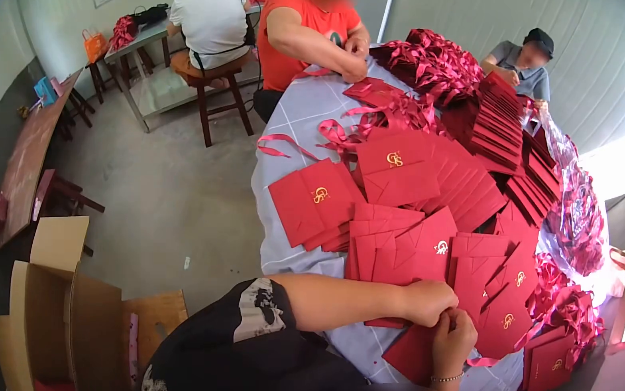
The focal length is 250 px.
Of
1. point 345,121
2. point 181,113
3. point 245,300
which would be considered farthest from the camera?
point 181,113

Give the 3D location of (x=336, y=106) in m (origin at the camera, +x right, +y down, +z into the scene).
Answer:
(0.067, -0.246, 0.649)

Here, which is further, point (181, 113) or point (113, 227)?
point (181, 113)

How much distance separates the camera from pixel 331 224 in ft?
1.44

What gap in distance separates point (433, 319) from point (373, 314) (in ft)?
0.34

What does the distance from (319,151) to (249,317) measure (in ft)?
1.36

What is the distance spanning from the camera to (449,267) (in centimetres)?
41.2

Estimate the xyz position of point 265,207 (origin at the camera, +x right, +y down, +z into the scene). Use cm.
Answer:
(-9.6, 2.4, 49.0)

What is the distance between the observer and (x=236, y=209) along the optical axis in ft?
4.53

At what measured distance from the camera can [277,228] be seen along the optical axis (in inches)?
17.91

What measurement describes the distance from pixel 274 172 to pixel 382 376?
1.514 feet

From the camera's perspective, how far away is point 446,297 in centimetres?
32.0

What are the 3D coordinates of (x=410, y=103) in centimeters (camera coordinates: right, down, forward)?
(27.7, -26.2, 62.2)

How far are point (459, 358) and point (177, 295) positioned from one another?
2.520ft

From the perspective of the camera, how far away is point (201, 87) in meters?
1.31

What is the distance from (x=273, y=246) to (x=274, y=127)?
0.31 m

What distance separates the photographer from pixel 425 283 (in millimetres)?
351

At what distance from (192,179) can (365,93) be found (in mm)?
1217

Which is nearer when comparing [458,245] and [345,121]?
[458,245]

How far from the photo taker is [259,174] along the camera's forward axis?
0.54 metres

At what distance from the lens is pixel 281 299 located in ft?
1.01

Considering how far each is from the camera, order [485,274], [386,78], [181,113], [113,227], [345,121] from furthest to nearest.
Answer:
[181,113] → [113,227] → [386,78] → [345,121] → [485,274]

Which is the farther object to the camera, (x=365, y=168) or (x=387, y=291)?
(x=365, y=168)
